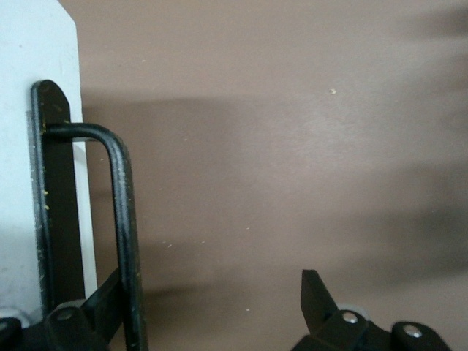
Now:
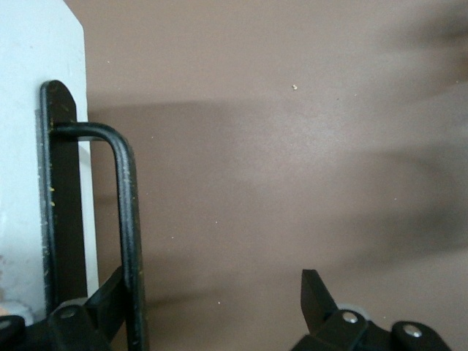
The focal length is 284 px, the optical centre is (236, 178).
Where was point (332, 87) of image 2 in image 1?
[373, 93]
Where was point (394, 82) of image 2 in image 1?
[440, 89]
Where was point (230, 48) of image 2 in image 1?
[269, 49]
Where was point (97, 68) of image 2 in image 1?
[133, 67]
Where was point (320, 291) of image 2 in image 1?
on the gripper
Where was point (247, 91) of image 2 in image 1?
[285, 94]
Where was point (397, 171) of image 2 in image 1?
[438, 183]
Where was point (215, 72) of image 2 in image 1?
[252, 73]
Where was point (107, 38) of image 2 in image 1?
[144, 36]
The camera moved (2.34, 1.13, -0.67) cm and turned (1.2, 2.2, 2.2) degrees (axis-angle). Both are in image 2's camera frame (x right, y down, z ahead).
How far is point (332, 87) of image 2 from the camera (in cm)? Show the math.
In image 1: (373, 93)
Lens distortion: small
Corrected for the turn = (373, 93) rotated by (-1.2, -2.2, -2.2) degrees = (356, 96)
Disparity in x = 356 − 332 = 24 px
Pixels from centre = 356 − 236 = 120 px
Depth = (focal length × move right − pixels from centre × move ahead) / disparity = (284 × 2.34 − 120 × (-0.67)) / 24 = (664.56 − (-80.4)) / 24 = 744.96 / 24 = 31.0 cm
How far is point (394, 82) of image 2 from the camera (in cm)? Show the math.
In image 1: (440, 89)
Lens distortion: small
Corrected for the turn = (440, 89) rotated by (-1.2, -2.2, -2.2) degrees = (419, 90)
Disparity in x = 419 − 394 = 25 px
Pixels from centre = 419 − 236 = 183 px
Depth = (focal length × move right − pixels from centre × move ahead) / disparity = (284 × 2.34 − 183 × (-0.67)) / 25 = (664.56 − (-122.61)) / 25 = 787.17 / 25 = 31.5 cm
